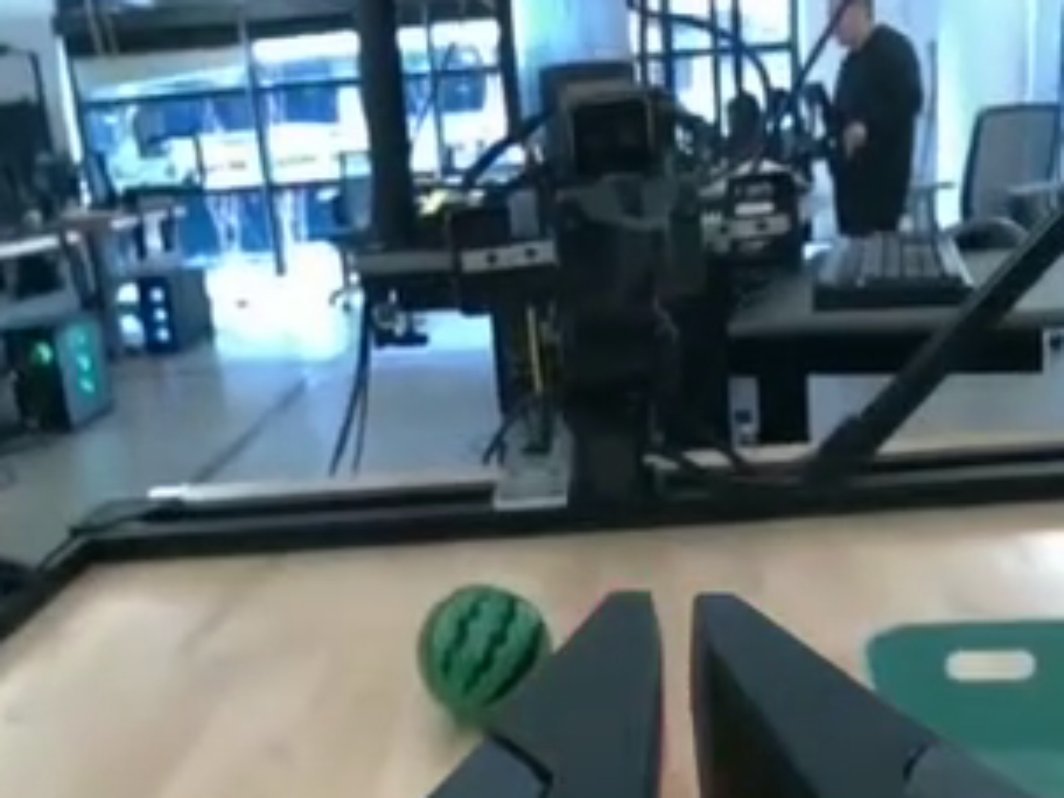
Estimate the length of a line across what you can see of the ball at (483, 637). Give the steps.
True span ~ 5.9 cm
Edge pixels: (429, 692), (521, 600)
Span in pixels = sqrt((521 - 429)**2 + (692 - 600)**2) = 130 px
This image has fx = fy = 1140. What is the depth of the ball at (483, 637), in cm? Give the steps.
Depth = focal length * true span / span in pixels = 1140 * 5.9 / 130 = 51.7 cm
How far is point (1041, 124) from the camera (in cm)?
384.0
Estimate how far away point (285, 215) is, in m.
5.202
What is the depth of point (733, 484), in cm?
78.3
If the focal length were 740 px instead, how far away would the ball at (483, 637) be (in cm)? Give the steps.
Depth = focal length * true span / span in pixels = 740 * 5.9 / 130 = 33.6 cm
